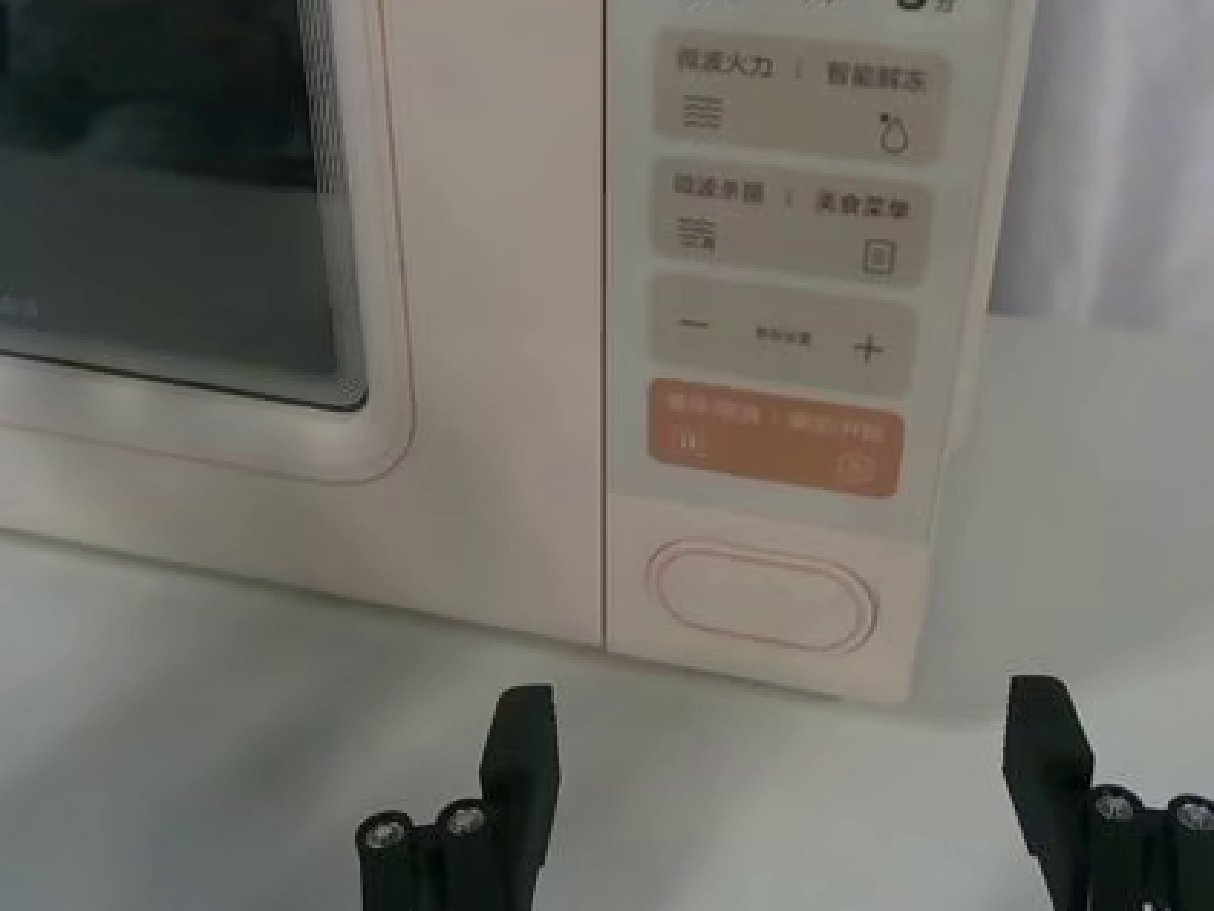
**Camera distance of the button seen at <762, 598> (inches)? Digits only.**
11.1

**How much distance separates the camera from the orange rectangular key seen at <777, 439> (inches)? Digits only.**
10.2

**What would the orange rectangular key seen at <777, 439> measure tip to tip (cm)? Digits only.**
5.8

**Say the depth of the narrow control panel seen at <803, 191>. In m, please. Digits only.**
0.233

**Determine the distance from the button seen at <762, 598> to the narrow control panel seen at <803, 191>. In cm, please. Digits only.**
10.6

